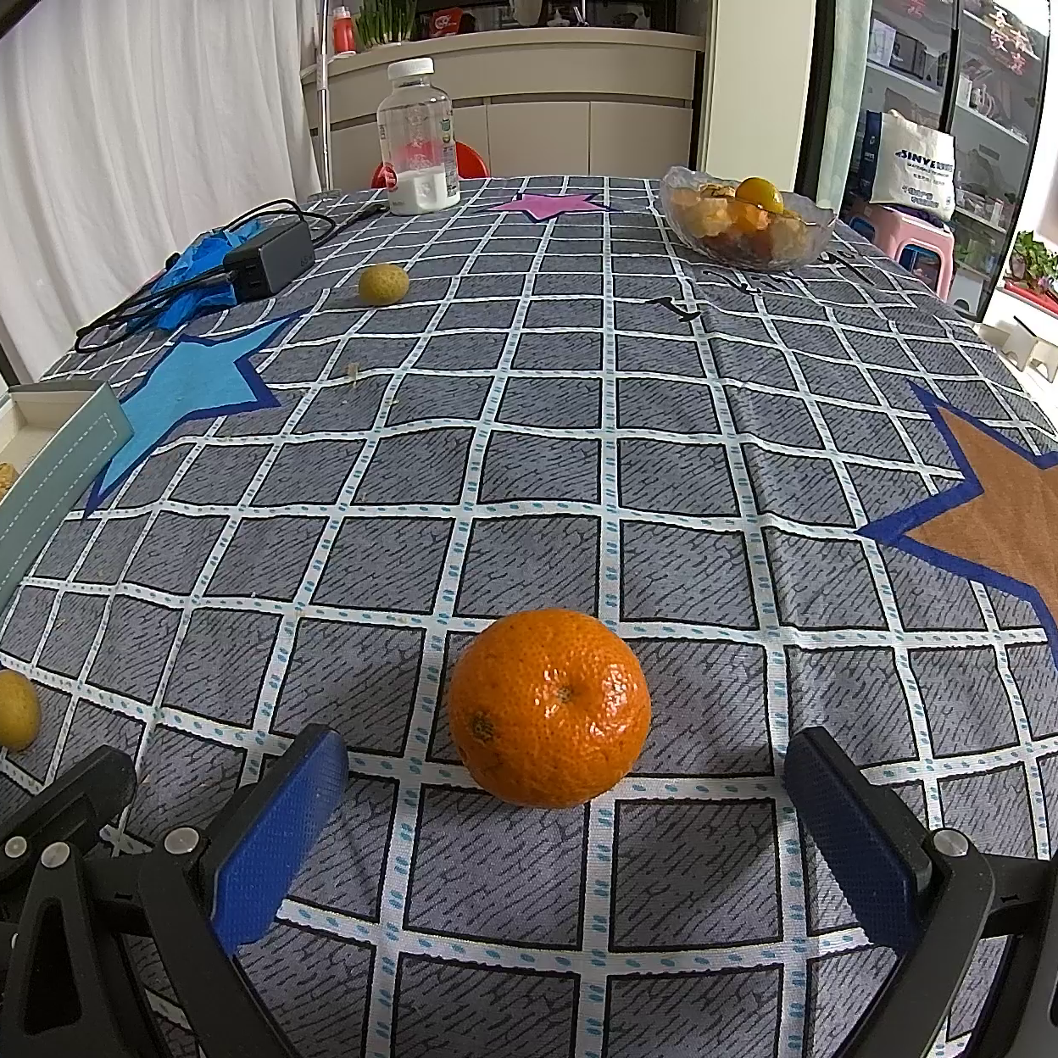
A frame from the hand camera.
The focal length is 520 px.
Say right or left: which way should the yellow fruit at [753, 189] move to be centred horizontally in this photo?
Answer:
Left
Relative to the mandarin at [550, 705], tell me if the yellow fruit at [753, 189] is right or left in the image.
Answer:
Right
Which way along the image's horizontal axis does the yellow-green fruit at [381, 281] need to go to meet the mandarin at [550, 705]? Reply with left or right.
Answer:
Right
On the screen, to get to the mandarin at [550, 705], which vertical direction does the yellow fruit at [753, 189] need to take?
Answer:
Down
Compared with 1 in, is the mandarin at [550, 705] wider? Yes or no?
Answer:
Yes
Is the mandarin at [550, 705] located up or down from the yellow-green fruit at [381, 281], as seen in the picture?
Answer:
Down
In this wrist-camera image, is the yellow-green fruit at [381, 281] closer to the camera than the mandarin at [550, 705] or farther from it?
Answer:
Farther
